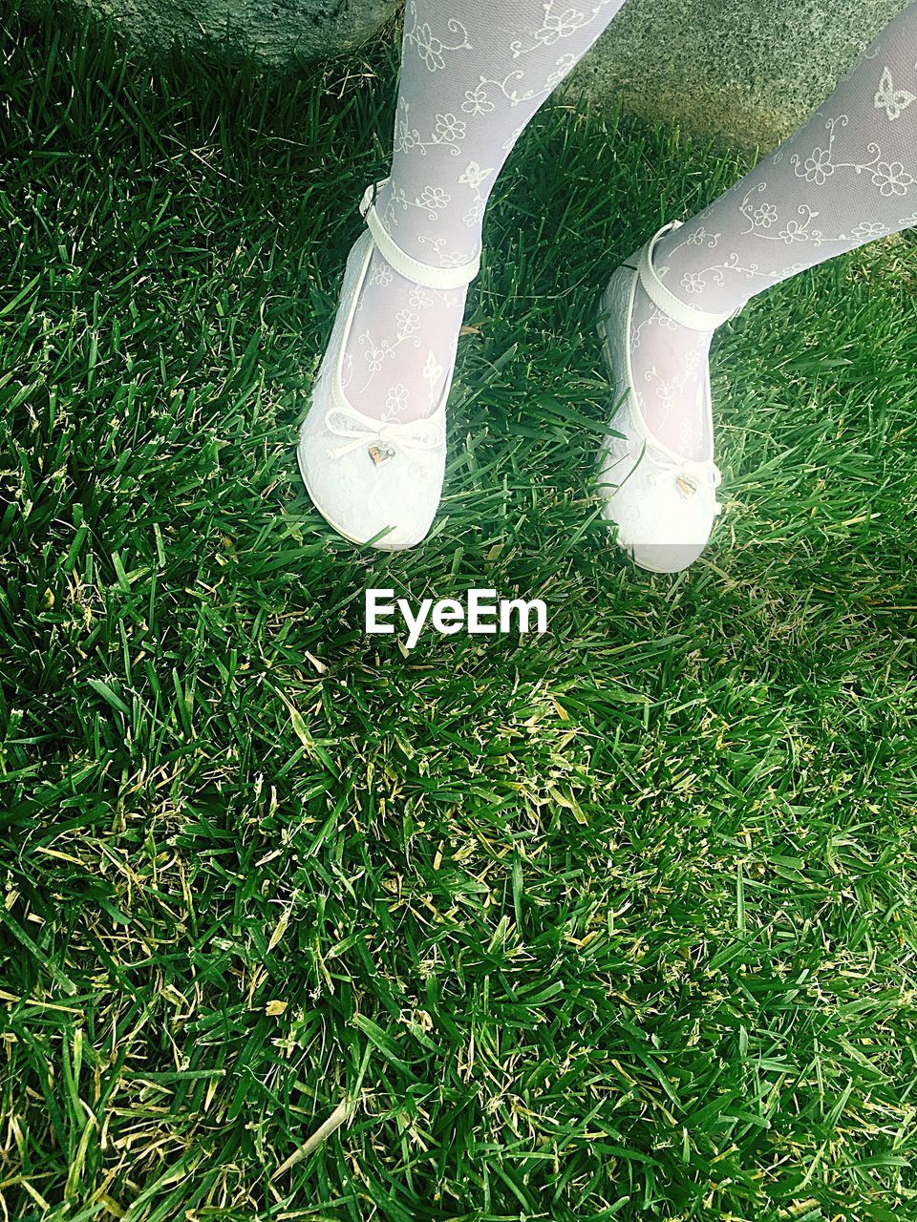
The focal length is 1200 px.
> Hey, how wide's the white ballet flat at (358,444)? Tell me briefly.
The physical width of the white ballet flat at (358,444) comes out to 75 mm.
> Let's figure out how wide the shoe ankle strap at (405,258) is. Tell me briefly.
The shoe ankle strap at (405,258) is roughly 11 mm across.
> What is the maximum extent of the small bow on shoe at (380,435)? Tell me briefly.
At full length, the small bow on shoe at (380,435) measures close to 64 mm.
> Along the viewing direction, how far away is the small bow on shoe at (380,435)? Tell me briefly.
The camera is separated from the small bow on shoe at (380,435) by 661 mm.
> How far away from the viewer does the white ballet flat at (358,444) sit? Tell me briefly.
Along the camera's viewing axis, the white ballet flat at (358,444) is 658 mm out.
